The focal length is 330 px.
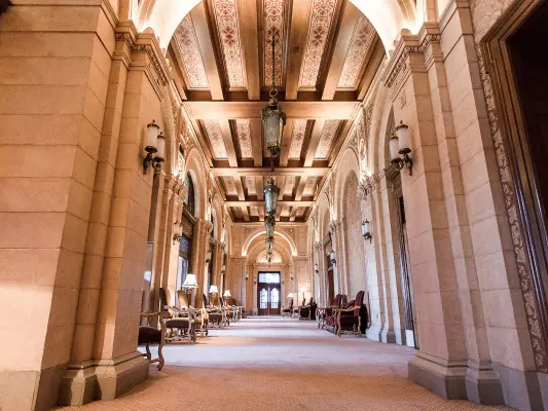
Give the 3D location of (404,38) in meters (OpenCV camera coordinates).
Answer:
(1.35, -1.72, 3.39)

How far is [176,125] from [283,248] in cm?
1530

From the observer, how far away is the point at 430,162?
10.2 feet

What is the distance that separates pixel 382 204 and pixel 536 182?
456cm

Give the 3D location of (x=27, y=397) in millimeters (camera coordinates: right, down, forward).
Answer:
(-1585, 1232, 2079)

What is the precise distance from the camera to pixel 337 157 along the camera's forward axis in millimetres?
10454

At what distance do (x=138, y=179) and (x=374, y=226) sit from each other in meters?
5.21

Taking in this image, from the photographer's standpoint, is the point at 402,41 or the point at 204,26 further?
the point at 204,26

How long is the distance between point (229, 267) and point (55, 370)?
15.6 m

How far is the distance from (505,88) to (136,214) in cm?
324

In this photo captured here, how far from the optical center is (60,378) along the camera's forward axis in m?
2.33

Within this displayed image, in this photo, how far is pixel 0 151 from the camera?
8.21 feet

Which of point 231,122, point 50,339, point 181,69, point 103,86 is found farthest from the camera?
point 231,122

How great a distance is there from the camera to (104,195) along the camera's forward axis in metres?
2.84

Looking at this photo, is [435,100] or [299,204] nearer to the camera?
[435,100]

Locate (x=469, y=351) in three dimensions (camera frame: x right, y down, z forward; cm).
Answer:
(155, 116, 261)

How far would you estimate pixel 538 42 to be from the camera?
7.93 feet

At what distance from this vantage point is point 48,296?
226 centimetres

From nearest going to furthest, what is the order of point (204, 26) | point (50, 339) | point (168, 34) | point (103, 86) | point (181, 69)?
point (50, 339) → point (103, 86) → point (168, 34) → point (204, 26) → point (181, 69)

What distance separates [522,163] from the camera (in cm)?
229

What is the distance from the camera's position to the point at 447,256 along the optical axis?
2855 millimetres

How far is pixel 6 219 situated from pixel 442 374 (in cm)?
350

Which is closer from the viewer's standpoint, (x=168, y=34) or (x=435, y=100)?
(x=435, y=100)
